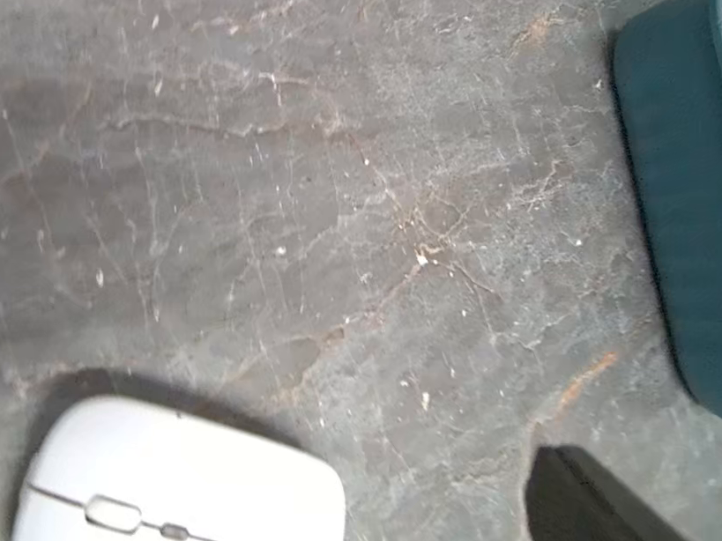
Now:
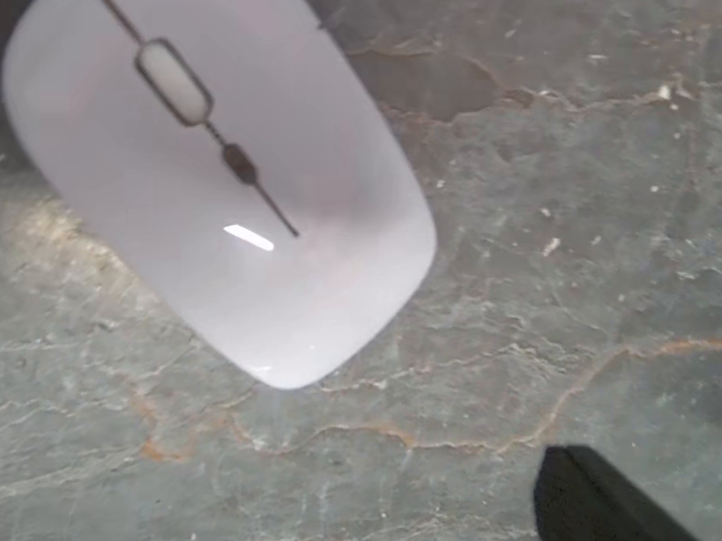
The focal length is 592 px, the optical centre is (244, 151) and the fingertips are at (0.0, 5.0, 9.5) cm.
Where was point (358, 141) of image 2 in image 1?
[240, 457]
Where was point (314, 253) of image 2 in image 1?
out of view
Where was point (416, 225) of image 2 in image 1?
[310, 472]
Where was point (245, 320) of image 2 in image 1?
out of view
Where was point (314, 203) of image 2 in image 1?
[234, 517]
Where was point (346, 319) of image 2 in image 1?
out of view
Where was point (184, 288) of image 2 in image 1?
out of view
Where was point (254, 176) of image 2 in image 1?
[187, 532]
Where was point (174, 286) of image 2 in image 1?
out of view
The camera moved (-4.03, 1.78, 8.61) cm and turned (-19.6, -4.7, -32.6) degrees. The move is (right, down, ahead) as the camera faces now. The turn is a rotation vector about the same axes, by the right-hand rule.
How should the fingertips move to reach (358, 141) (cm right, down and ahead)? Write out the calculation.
In image 1: (240, 457)
Lens distortion: small
Without the rotation = (240, 457) rotated by (19.6, 4.7, 32.6) degrees = (190, 209)
Parallax in x = 190 − 358 = -168 px
Pixels from centre = 190 − 244 = -54 px
Depth = (focal length × move right − pixels from centre × move ahead) / parallax = (592 × (-4.03) − (-54) × 8.61) / (-168) = (-2385.76 − (-464.94)) / (-168) = -1920.82 / (-168) = 11.4 cm
Right of the camera = (x − centre x) × depth / focal length = (358 − 244) × 11.4 / 592 = 2.2 cm
Down from the camera = (y − centre y) × depth / focal length = (141 − 151) × 11.4 / 592 = -0.2 cm
Offset = (right, down, depth) − fingertips = (2.2, -0.2, 11.4) − (0.0, 5.0, 9.5) = (2.2, -5.2, 1.9) cm
If I closed now, would that point be between the fingertips? no
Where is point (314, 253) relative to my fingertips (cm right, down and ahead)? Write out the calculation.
In image 1: out of view, so can't triangulate
Depth ≈ 12.4 cm
Right of the camera = (x − centre x) × depth / focal length = (314 − 244) × 12.4 / 592 = 1.5 cm
Down from the camera = (y − centre y) × depth / focal length = (253 − 151) × 12.4 / 592 = 2.1 cm
Offset = (right, down, depth) − fingertips = (1.5, 2.1, 12.4) − (0.0, 5.0, 9.5) = (1.5, -2.9, 2.9) cm
If I closed now, would that point be between the fingertips? no
